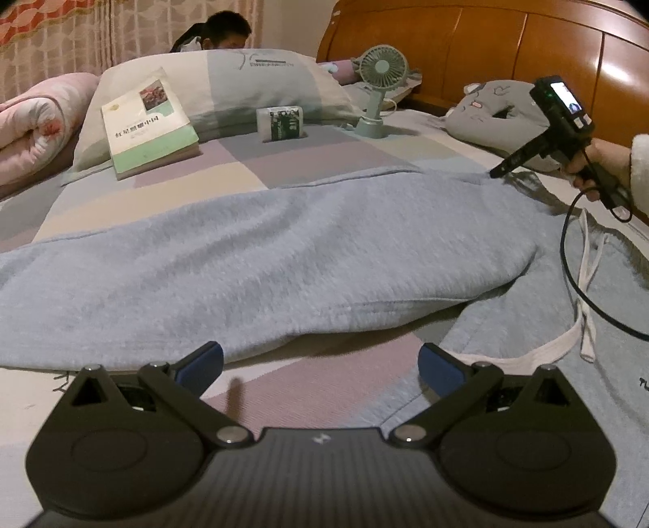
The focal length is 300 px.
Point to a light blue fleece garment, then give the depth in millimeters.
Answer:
(283,260), 242 millimeters

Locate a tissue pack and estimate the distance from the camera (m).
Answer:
(280,123), 0.521 m

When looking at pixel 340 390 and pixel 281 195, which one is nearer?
pixel 340 390

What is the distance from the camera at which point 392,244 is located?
265 millimetres

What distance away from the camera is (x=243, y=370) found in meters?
0.169

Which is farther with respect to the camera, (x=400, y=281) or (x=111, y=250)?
(x=111, y=250)

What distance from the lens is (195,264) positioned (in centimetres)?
24.1

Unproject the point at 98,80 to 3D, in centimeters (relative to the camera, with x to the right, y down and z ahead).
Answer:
(-70.0, -60.5, 60.1)

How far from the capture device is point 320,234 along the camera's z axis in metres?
0.278

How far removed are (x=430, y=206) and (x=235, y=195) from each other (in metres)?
0.213

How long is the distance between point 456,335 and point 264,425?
0.418 ft

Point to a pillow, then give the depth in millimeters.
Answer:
[252,77], 568 millimeters

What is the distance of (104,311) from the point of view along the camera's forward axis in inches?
7.57

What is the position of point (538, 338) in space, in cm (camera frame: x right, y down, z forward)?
(15.3, 4.6, 16.9)

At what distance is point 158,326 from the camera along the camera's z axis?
0.186m

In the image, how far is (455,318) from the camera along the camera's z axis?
19.9 centimetres

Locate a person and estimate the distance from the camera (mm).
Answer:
(227,32), 894 mm

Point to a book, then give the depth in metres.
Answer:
[149, 121], 0.476 metres

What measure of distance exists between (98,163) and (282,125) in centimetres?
41.4

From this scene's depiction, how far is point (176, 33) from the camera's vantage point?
147.2 cm

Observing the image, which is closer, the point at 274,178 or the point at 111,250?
the point at 111,250

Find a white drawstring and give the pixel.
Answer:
[585,260]

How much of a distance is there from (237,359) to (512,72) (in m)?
0.978
